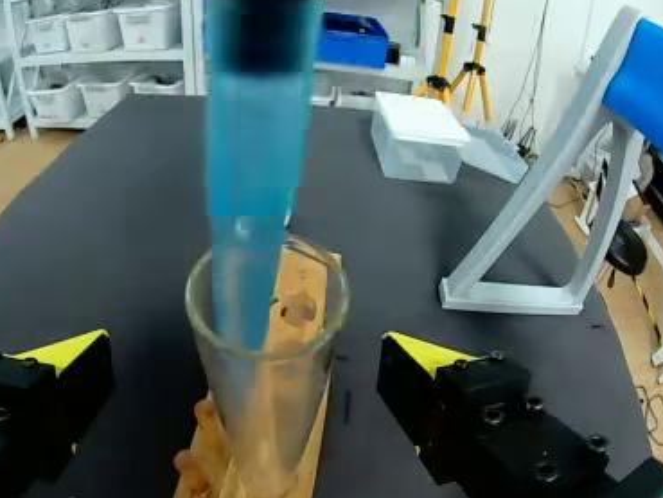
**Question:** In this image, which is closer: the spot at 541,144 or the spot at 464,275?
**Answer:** the spot at 464,275

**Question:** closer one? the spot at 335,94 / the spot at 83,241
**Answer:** the spot at 83,241

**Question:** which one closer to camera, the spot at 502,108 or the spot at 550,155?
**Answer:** the spot at 550,155

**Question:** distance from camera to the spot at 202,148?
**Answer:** 0.466 m

